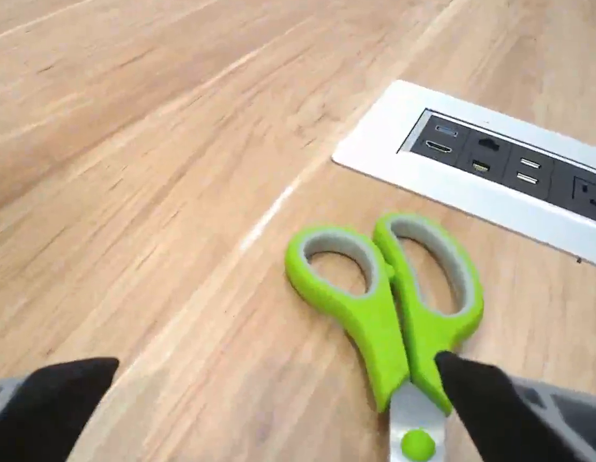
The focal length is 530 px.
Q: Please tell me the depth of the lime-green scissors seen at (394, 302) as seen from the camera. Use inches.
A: Maybe 8.0 in.
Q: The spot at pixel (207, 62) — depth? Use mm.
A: Its depth is about 353 mm.
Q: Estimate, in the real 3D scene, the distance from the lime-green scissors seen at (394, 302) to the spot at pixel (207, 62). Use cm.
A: That's roughly 23.2 cm.
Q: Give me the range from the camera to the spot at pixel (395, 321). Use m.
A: That's 0.182 m.
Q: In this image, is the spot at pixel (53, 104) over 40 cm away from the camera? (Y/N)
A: N
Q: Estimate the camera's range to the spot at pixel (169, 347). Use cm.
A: Roughly 18.5 cm.
